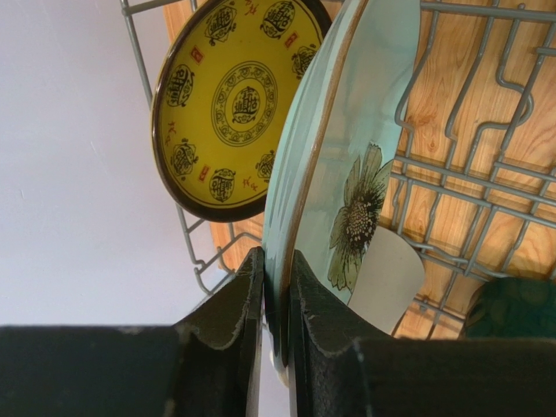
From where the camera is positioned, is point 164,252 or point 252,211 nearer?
point 252,211

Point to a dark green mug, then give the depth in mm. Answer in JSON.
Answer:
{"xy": [534, 317], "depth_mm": 242}

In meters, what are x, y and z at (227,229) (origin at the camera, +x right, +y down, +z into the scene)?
(-0.064, 0.026, 0.476)

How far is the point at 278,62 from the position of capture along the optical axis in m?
0.242

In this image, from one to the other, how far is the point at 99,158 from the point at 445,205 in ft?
0.968

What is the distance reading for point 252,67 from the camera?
0.761 feet

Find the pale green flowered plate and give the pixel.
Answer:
(338, 130)

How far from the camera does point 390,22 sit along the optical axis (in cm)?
16.9

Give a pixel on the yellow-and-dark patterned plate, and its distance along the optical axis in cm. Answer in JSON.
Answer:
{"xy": [234, 95], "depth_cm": 23.3}

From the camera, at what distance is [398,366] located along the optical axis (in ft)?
0.108

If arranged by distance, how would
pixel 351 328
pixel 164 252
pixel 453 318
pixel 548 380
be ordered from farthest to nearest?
1. pixel 164 252
2. pixel 453 318
3. pixel 351 328
4. pixel 548 380

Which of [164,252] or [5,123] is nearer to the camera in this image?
[5,123]

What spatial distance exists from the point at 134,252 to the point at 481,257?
33.9 cm

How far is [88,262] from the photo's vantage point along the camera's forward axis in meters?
0.367

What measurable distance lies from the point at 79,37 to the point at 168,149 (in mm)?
157

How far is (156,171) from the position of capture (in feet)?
1.308

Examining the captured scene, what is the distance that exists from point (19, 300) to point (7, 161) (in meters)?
0.125

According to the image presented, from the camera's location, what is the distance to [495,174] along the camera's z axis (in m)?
0.243

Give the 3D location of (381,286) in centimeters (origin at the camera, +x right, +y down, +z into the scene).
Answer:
(8.1, 6.1, 29.2)

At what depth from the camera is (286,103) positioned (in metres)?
0.264
